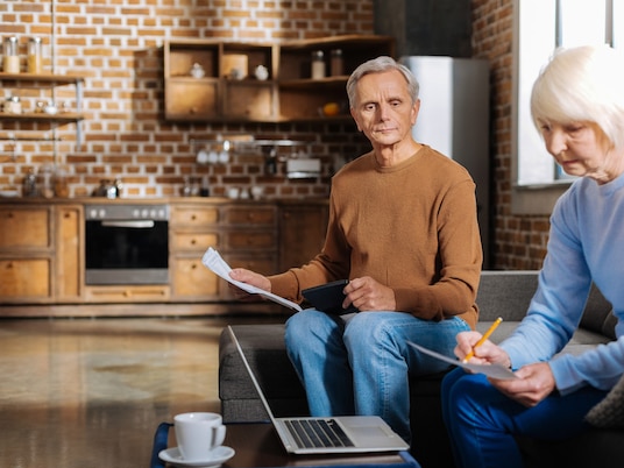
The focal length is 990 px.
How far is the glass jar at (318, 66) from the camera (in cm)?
783.2
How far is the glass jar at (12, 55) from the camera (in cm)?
763.3
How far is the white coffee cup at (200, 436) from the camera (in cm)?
167.7
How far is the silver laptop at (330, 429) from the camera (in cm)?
185.4
